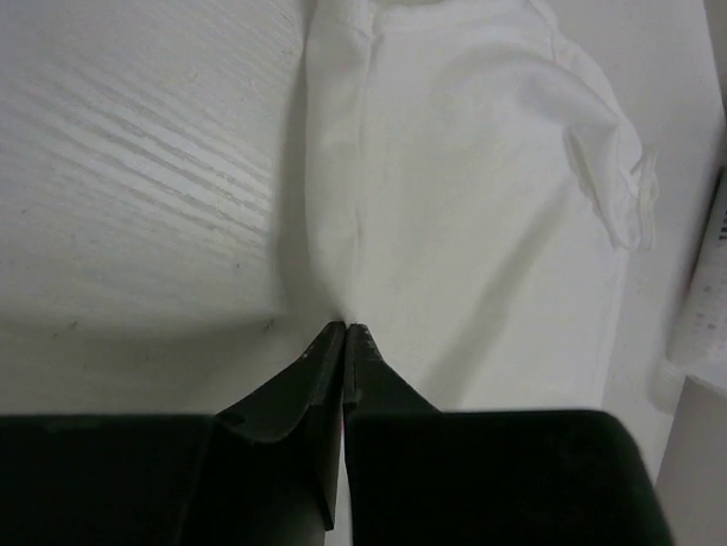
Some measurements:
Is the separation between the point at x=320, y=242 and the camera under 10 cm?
No
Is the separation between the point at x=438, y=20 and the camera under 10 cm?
No
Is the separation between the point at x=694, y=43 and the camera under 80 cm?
Yes
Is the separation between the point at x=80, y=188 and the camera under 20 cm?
Yes
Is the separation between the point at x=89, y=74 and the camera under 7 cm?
No
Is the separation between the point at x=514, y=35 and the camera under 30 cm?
Yes
